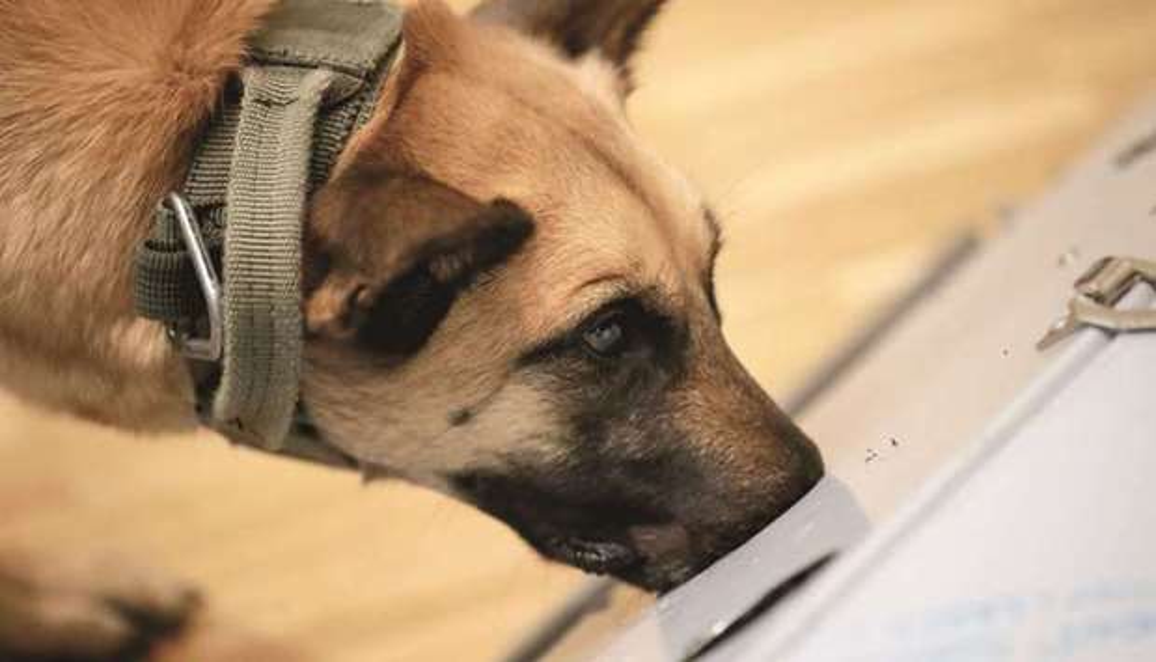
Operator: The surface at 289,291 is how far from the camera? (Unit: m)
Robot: About 0.595 m.
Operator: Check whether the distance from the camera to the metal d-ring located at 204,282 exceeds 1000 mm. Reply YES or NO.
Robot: NO
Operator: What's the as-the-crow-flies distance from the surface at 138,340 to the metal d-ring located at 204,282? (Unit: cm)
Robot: Best guess: 5.2 cm.
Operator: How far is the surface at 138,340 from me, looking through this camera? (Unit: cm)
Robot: The camera is 63.6 cm from the surface at 138,340.
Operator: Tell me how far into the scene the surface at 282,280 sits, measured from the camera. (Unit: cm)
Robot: I'd say 59.2 cm.
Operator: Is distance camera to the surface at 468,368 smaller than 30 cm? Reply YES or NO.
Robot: NO
